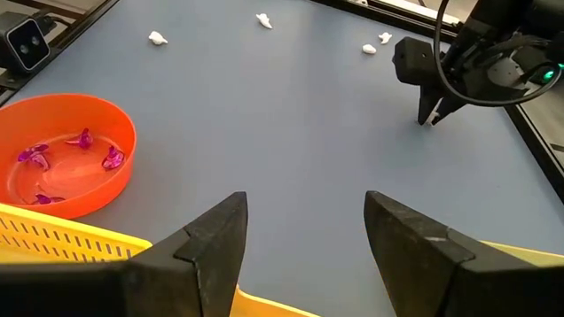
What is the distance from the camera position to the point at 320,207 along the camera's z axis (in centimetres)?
30.8

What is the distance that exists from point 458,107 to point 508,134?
6.32 inches

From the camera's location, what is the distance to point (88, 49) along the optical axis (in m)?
0.371

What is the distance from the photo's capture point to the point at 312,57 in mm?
489

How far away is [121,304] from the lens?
0.115 feet

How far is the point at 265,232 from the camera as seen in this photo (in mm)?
276

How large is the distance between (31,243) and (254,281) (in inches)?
6.68

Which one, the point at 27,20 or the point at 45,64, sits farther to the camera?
the point at 45,64

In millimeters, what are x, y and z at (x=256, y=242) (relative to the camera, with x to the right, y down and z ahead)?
(-24, 78, 268)

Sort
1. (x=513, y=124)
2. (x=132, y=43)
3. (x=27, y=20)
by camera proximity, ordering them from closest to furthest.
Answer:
(x=27, y=20)
(x=132, y=43)
(x=513, y=124)

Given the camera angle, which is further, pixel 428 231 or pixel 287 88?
pixel 287 88

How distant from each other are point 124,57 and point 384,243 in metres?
0.406

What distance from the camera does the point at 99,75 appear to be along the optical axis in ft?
1.141

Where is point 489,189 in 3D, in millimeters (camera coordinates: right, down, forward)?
(287, 42, 394)

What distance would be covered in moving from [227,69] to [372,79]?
0.817 feet

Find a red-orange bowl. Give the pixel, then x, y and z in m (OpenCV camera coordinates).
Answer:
(65, 153), at (-0.209, -0.005, 0.274)

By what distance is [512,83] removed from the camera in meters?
0.335

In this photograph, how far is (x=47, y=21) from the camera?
1.091 ft
